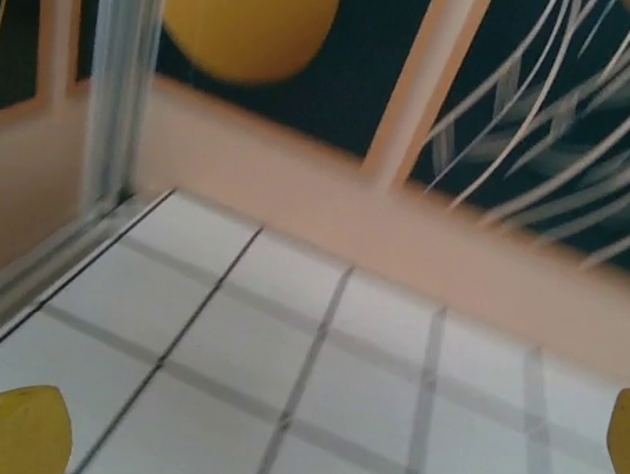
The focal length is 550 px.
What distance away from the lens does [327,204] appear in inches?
20.88

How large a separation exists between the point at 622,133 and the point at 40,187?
1.588ft

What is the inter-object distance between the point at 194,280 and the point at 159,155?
0.502 feet

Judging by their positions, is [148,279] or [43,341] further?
[148,279]

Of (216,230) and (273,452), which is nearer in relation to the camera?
(273,452)

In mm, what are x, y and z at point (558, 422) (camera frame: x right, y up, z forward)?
(214, -162, 477)

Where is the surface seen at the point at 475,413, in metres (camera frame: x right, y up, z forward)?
(0.134, -0.147, 0.457)

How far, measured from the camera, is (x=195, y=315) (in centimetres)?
44.8

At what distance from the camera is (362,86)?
18.17 inches

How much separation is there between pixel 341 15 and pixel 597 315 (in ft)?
1.170

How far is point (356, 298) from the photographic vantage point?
52.6cm

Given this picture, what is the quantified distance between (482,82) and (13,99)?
0.359m

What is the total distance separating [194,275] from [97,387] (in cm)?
13.5

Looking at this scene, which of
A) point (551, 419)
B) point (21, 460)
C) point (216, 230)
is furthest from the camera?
point (216, 230)

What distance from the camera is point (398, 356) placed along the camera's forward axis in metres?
0.482

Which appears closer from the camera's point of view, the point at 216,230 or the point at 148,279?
the point at 148,279

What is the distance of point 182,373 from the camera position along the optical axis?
0.402 metres

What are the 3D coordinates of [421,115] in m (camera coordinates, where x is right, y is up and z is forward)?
(0.091, 0.103, 0.460)

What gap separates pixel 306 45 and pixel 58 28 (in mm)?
193

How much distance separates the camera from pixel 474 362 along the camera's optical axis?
505 mm

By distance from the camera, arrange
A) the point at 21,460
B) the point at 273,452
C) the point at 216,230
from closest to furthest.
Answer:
the point at 21,460 < the point at 273,452 < the point at 216,230

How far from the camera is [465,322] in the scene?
21.51 inches

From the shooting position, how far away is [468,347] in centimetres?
51.8
